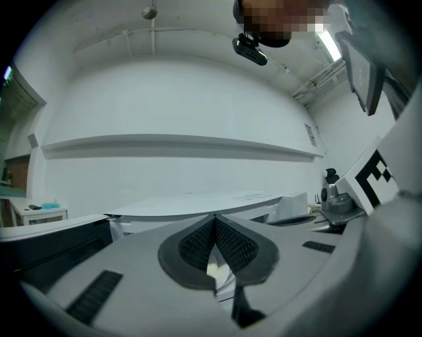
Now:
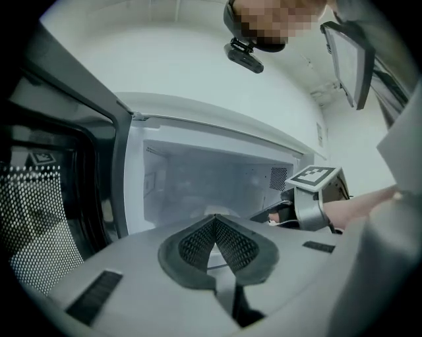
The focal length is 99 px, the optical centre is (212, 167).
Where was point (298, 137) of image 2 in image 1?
[289, 145]
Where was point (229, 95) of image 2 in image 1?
[213, 122]
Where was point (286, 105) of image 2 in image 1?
[271, 117]
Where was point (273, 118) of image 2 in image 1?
[261, 134]
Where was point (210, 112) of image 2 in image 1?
[198, 142]
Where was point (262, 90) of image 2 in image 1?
[244, 109]
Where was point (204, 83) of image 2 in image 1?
[187, 115]
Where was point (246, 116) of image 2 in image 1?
[233, 139]
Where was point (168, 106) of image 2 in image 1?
[157, 143]
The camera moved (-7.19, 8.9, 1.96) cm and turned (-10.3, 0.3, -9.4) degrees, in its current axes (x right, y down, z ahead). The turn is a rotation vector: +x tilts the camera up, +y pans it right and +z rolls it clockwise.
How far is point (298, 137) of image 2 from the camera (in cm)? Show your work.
In image 1: (289, 145)
Lens distortion: too large to triangulate
Depth by eye ≈ 115.2 cm
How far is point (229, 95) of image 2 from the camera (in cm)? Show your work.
In image 1: (213, 122)
Lens distortion: too large to triangulate
Depth by eye ≈ 79.4 cm
